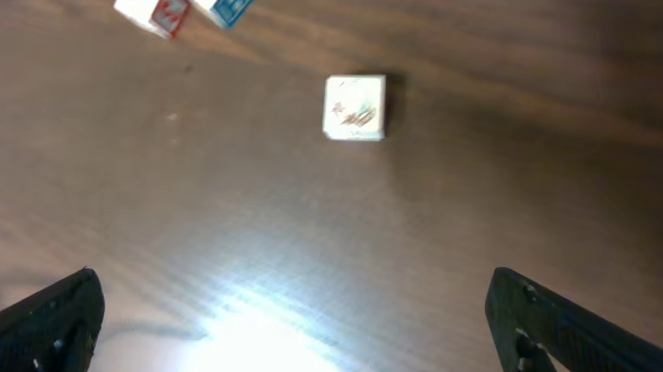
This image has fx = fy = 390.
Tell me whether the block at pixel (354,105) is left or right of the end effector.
Right
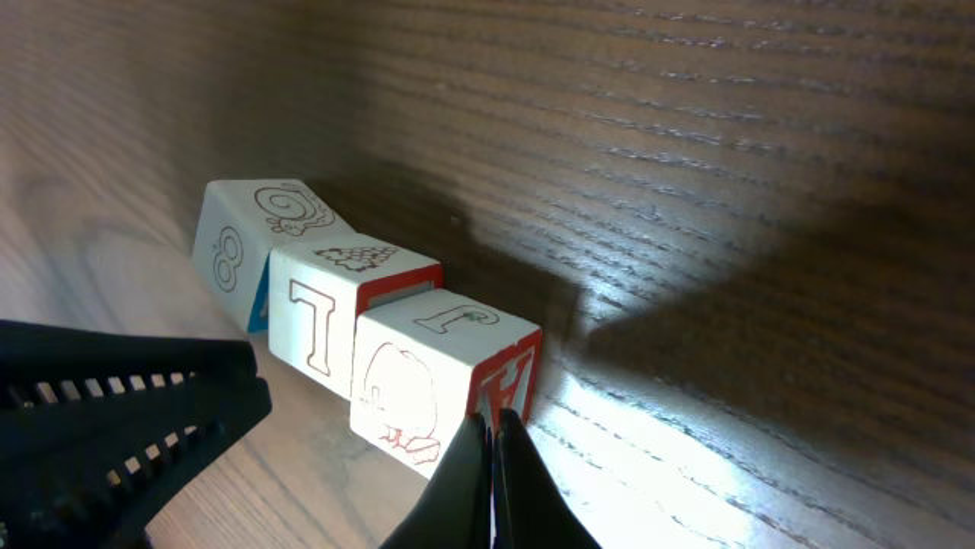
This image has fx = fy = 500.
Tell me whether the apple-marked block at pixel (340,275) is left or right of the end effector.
Left
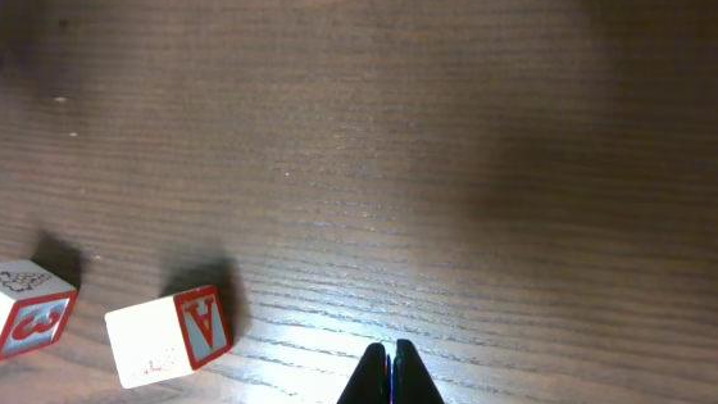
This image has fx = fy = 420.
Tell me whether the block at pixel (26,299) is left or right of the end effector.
Left
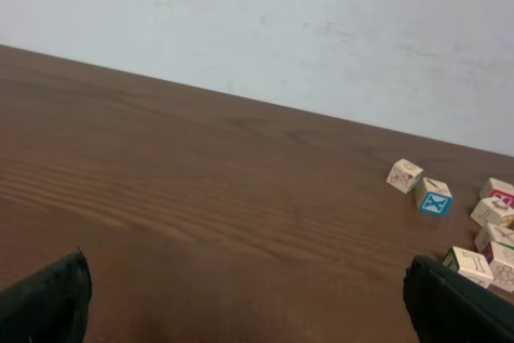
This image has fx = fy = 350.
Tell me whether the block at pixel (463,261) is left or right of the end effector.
Right
